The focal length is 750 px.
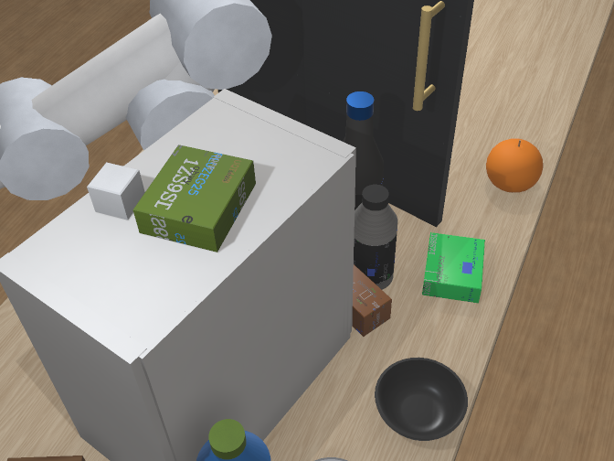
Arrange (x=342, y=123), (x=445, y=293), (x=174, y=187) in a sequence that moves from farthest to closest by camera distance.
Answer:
(x=342, y=123) → (x=445, y=293) → (x=174, y=187)

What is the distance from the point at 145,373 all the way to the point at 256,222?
0.154 metres

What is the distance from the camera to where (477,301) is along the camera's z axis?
912 mm

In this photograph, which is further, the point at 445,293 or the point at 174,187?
the point at 445,293

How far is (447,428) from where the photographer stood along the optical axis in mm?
786

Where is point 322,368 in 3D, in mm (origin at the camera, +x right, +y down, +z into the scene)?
(17, 156, 851)

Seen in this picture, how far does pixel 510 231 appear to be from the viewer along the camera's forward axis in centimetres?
99.4

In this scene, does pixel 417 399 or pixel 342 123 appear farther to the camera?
pixel 342 123

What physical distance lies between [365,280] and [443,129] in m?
0.201

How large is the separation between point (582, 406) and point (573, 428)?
0.069m

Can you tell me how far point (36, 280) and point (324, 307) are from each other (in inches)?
11.96

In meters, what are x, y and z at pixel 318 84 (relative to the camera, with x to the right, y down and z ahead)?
(0.015, -0.190, 0.977)

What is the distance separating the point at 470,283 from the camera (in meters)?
0.900

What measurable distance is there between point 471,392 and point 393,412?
9.3cm

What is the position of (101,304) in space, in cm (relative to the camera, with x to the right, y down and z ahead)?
(-15.6, 5.6, 56.9)

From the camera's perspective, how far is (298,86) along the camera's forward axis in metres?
1.016

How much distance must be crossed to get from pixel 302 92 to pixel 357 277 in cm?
28.0

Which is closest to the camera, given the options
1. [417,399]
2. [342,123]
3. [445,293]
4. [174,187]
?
[174,187]

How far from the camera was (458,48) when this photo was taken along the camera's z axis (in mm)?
799

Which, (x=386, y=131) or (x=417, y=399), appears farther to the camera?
(x=386, y=131)

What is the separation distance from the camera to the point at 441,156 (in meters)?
0.913

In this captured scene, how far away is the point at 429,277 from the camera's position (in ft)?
2.979

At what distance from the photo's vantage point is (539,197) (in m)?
1.036
